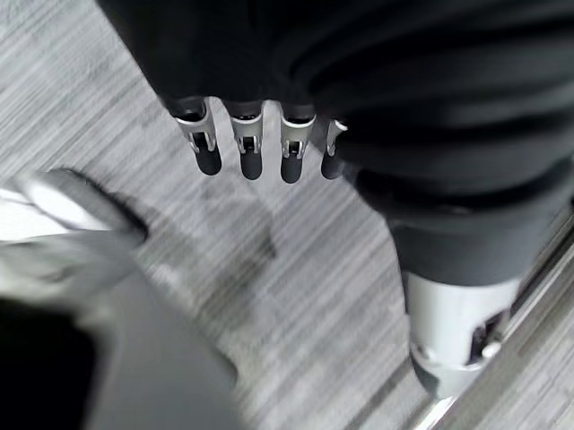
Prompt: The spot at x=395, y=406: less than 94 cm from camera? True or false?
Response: true

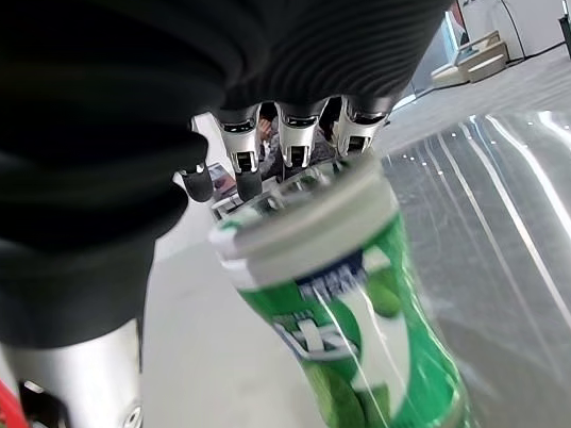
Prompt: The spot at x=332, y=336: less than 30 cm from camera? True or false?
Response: true

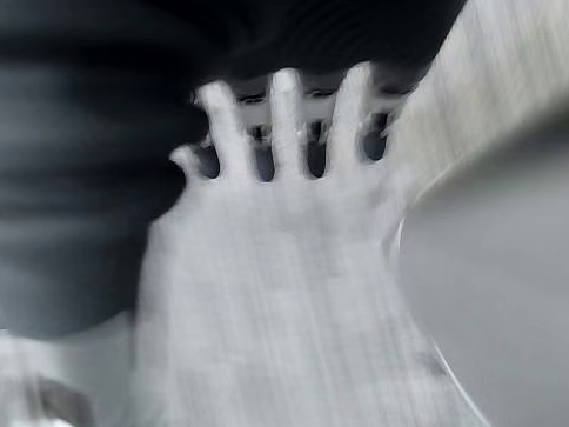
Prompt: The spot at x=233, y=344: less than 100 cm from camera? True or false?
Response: true

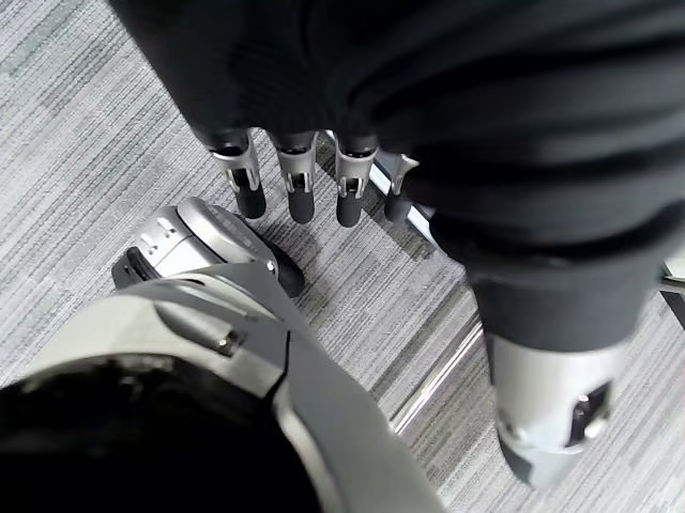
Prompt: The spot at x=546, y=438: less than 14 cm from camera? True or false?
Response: true

